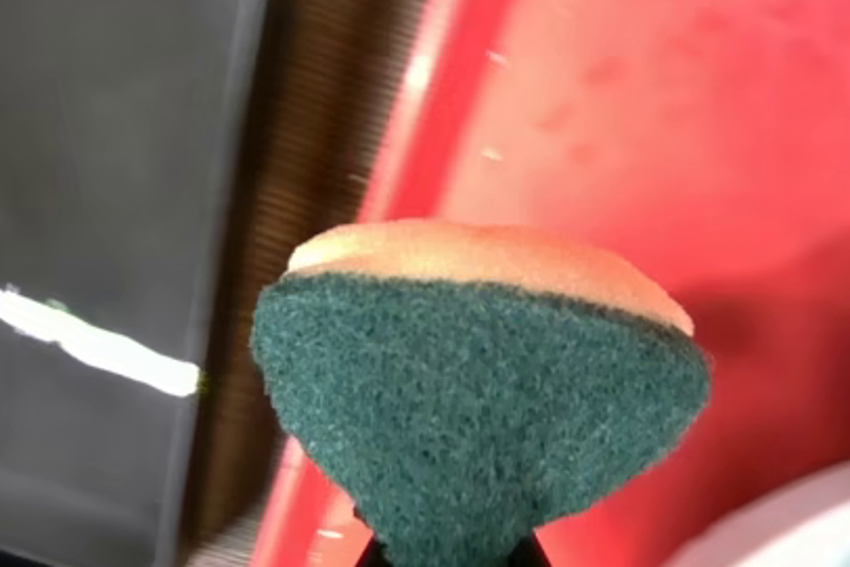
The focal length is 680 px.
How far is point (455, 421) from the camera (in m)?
0.07
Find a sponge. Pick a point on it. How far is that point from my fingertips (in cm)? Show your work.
Where the fingertips would meet: pixel (452, 541), depth: about 9.5 cm
Sponge: pixel (482, 360), depth: about 7.3 cm
Ahead = object depth - fingertip depth = 7.3 - 9.5 = -2.2 cm
Right of the fingertips: about 0.3 cm
Down from the fingertips: about -2.7 cm
Total distance = sqrt(ahead^2 + right^2 + down^2) = sqrt((-2.2)^2 + 0.3^2 + (-2.7)^2) = 3.5 cm
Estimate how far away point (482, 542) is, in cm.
7.7
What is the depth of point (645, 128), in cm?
14.7
